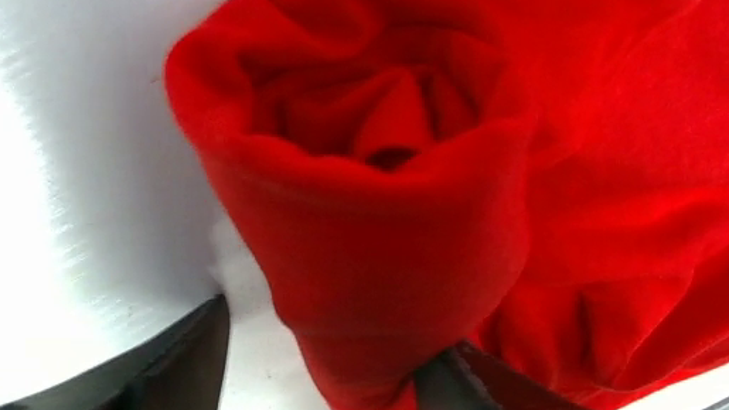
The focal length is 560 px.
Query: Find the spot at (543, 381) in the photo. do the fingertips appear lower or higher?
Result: In the photo, the fingertips appear higher than the spot at (543, 381).
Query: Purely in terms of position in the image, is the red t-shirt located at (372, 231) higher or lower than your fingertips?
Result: The red t-shirt located at (372, 231) is higher in the image.
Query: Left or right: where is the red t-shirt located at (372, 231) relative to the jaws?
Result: Right for the red t-shirt located at (372, 231).
